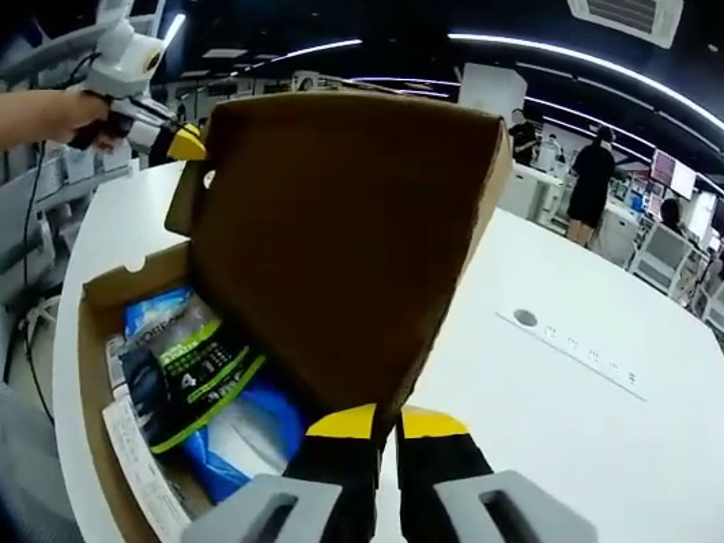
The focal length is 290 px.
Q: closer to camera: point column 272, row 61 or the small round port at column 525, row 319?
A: The small round port at column 525, row 319.
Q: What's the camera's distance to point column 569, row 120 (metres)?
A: 4.078 m.
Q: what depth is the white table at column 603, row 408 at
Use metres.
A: 0.226 m.
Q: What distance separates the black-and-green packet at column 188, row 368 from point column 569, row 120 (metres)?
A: 6.601 m.
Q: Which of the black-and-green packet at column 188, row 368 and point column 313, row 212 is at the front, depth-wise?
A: Point column 313, row 212.
